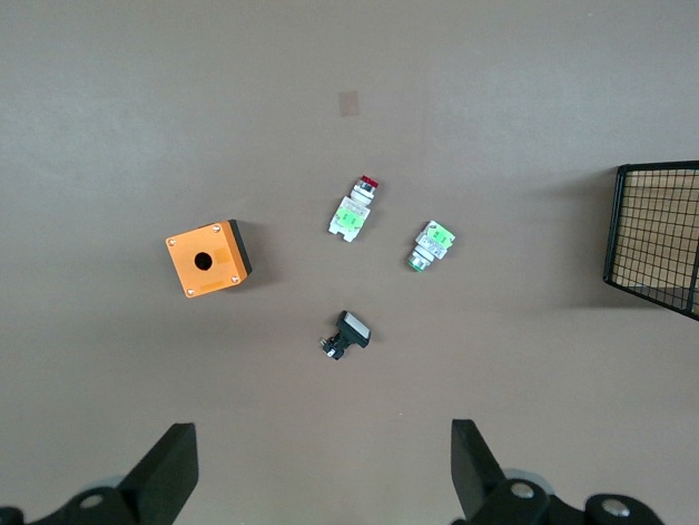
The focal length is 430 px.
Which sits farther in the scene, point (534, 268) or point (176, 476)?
point (534, 268)

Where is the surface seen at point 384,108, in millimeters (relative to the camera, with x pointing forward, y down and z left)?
(544, -193, -44)

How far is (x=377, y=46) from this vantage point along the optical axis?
0.530 metres

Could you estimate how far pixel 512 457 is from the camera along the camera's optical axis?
2.093ft

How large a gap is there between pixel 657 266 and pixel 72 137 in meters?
0.739

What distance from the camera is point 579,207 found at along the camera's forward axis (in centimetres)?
56.5

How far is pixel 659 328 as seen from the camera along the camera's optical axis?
59.6 centimetres

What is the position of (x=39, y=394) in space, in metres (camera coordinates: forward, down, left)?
(0.626, 0.192, 0.452)

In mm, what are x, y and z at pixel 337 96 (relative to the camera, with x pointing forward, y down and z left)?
(542, -208, 15)

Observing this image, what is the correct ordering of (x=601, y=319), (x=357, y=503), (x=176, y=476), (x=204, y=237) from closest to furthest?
1. (x=176, y=476)
2. (x=204, y=237)
3. (x=601, y=319)
4. (x=357, y=503)

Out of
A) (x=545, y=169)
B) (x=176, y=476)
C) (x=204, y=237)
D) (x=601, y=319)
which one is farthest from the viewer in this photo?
(x=601, y=319)

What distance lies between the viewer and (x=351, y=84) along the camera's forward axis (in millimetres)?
539

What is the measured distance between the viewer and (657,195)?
1.643ft

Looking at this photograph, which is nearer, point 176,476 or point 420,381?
point 176,476

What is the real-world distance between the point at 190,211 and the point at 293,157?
0.504ft

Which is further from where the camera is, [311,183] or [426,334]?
[426,334]

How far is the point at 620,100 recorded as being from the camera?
53.9cm

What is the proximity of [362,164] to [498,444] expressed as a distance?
0.453 m

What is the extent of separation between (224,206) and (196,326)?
0.566ft

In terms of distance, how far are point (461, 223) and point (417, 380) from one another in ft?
0.757

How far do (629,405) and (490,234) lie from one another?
13.15 inches

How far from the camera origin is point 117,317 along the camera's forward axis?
60.2cm

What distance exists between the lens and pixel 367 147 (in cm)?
55.4
